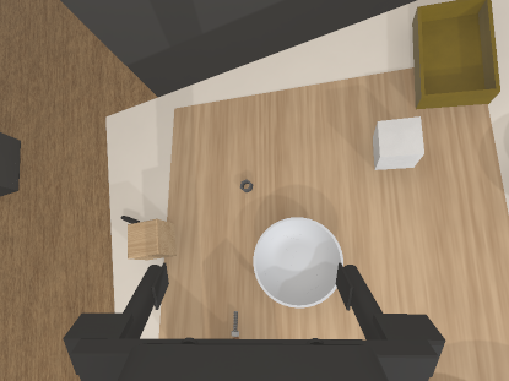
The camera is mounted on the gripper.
Q: How far forward, along the gripper's axis, is the nut near <247, 181> from the tips of the jaws?
A: 0.027 metres B: 0.059 metres C: 0.128 metres D: 0.280 metres
A: D
Q: How far above or below the gripper's pointing line is the cube near <398, 143> in the wrist camera image?
A: 0.016 metres up.
Q: left or right of the gripper, the cube near <151, 240>?
A: right B: left
A: B
Q: What's the image-vertical offset of the bolt near <236, 325> from the gripper's line in the wrist camera?
A: 0.209 metres up B: 0.209 metres down
A: B
Q: which way to nudge the arm for the cube near <398, 143>, left or right
A: right B: left
A: A
